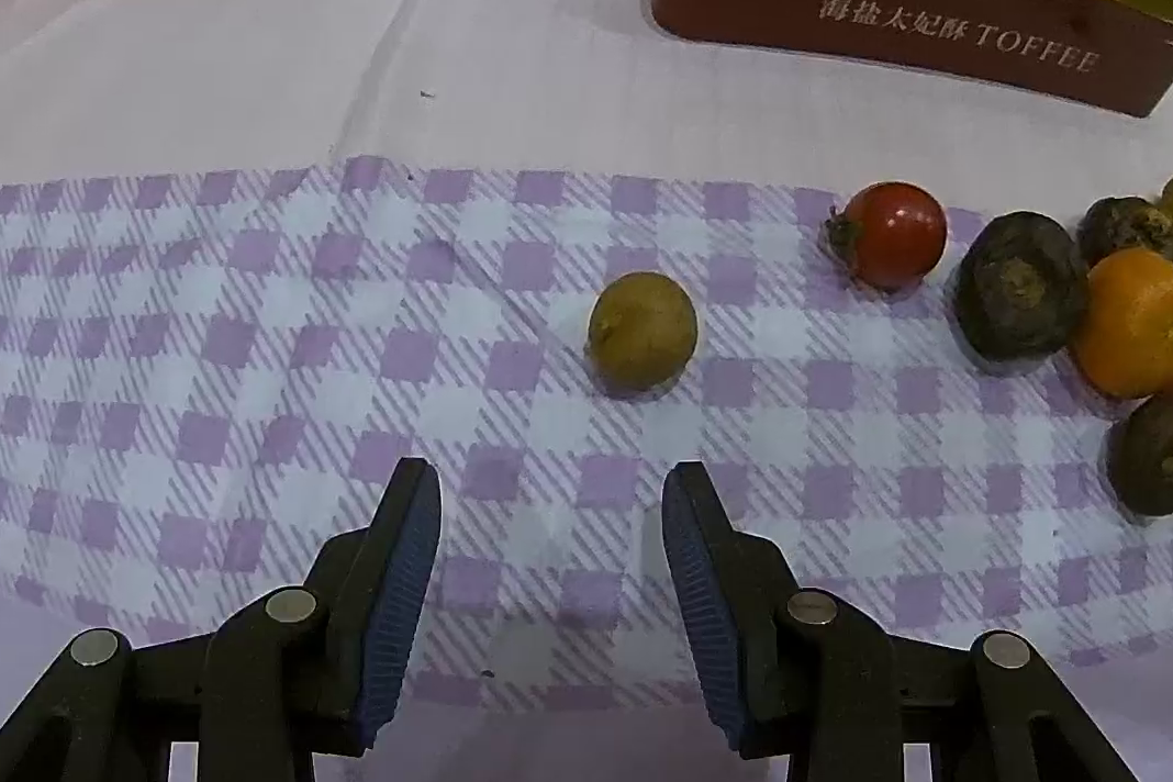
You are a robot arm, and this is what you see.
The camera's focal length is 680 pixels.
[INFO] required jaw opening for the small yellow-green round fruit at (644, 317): 2 cm.
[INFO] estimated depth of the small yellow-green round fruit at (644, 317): 14 cm.
